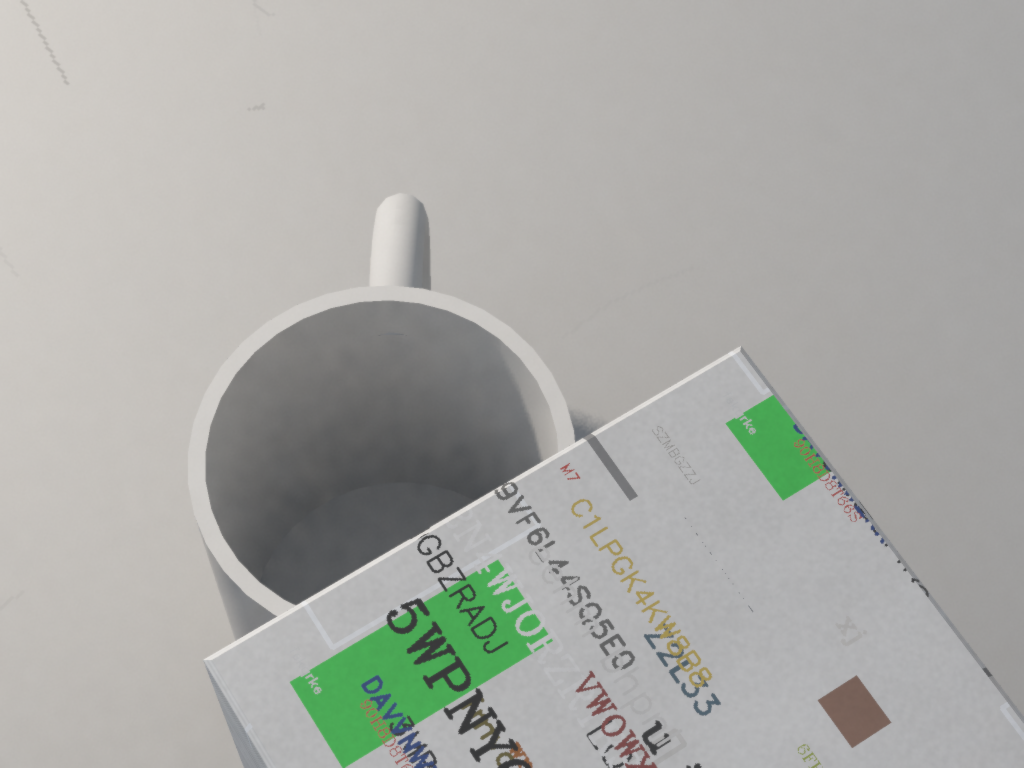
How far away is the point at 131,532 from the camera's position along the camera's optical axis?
452 mm

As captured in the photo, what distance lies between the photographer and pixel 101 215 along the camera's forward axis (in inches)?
19.09

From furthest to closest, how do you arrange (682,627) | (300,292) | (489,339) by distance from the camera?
(300,292) > (489,339) > (682,627)

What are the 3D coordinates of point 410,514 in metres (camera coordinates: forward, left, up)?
(0.450, 0.021, -0.028)

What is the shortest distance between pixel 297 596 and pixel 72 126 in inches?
5.13

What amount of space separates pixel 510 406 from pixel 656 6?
0.506 ft

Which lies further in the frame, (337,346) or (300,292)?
(300,292)

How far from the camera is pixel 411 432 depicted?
42.9 cm

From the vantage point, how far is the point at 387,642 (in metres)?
0.23

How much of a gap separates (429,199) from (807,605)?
0.27 metres

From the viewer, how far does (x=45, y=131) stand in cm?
49.4

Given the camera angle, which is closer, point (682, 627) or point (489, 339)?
point (682, 627)

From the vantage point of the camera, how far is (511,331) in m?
0.38

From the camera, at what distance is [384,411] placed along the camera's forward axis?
1.378 feet

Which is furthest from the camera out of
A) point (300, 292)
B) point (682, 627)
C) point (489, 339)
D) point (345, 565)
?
point (300, 292)

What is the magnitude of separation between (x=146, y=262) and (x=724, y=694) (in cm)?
27.7

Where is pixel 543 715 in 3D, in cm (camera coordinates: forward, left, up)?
(23.0, -0.3, -3.6)

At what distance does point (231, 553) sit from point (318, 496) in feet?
0.29

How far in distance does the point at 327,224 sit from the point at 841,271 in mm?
117

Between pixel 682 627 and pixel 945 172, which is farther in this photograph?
pixel 945 172

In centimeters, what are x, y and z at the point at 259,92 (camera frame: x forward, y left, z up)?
(50.0, 5.9, 6.8)

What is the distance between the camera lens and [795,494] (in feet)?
0.79

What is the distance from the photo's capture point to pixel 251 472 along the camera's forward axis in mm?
406
